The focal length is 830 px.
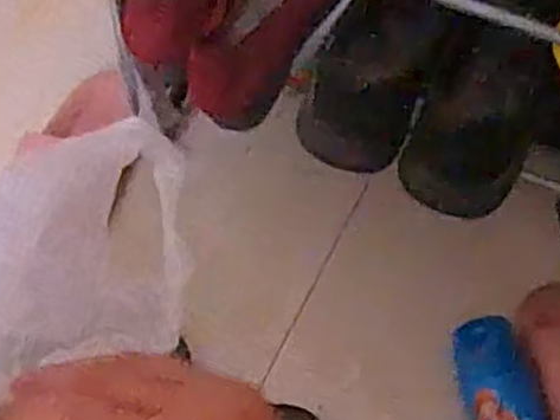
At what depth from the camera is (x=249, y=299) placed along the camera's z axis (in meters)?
0.791

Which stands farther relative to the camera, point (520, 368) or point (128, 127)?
point (520, 368)

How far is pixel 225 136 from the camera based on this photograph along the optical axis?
2.582 ft

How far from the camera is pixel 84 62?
3.419 ft

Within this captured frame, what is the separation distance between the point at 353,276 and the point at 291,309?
2.66 inches

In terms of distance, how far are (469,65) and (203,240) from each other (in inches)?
11.72

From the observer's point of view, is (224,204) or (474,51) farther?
(224,204)

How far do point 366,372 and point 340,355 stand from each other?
29 millimetres

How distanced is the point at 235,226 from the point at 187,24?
202 mm

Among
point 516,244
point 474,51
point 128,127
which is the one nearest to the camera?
point 128,127

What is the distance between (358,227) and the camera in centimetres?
80.6

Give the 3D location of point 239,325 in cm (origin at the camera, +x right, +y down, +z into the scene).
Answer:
(-3.8, 11.0, 78.6)

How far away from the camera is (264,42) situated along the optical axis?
0.701 metres

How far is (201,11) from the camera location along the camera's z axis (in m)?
0.691

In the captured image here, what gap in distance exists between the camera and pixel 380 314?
787mm

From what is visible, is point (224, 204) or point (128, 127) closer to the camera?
point (128, 127)

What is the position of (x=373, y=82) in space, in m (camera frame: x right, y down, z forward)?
(0.078, -0.106, 0.682)

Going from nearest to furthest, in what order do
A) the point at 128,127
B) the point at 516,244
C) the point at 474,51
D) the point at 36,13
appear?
the point at 128,127, the point at 474,51, the point at 516,244, the point at 36,13

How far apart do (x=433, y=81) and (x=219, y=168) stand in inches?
9.10

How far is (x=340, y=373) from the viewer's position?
77.5 cm

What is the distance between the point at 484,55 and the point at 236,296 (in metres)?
0.321

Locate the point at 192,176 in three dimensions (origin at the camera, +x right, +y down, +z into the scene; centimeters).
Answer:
(-8.3, -3.2, 78.6)

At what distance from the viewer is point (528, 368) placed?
2.337 feet
